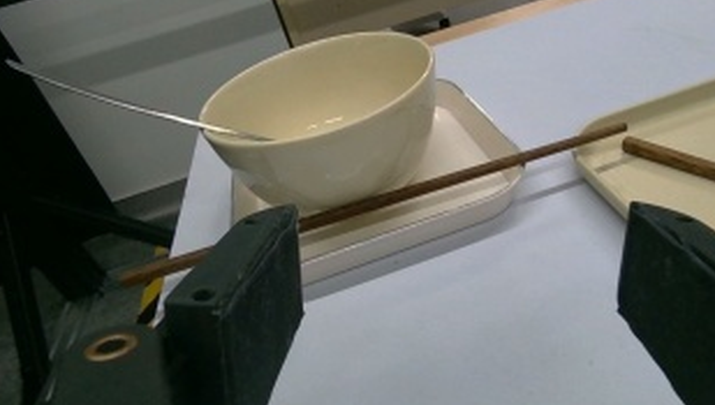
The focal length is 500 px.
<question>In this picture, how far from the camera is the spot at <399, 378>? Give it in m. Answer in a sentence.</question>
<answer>The spot at <399, 378> lies at roughly 0.18 metres from the camera.</answer>
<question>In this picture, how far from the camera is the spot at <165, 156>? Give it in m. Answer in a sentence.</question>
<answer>The spot at <165, 156> lies at roughly 1.53 metres from the camera.</answer>
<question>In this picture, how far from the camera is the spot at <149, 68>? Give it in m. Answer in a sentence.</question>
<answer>The spot at <149, 68> lies at roughly 1.38 metres from the camera.</answer>
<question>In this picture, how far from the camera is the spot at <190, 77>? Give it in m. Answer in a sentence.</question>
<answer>The spot at <190, 77> lies at roughly 1.41 metres from the camera.</answer>
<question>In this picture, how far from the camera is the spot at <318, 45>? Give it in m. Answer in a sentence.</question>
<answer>The spot at <318, 45> lies at roughly 0.30 metres from the camera.</answer>
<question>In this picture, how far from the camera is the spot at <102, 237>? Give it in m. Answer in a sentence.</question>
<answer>The spot at <102, 237> lies at roughly 1.58 metres from the camera.</answer>
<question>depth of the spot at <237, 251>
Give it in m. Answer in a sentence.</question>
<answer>The z-distance from the camera to the spot at <237, 251> is 0.09 metres.</answer>
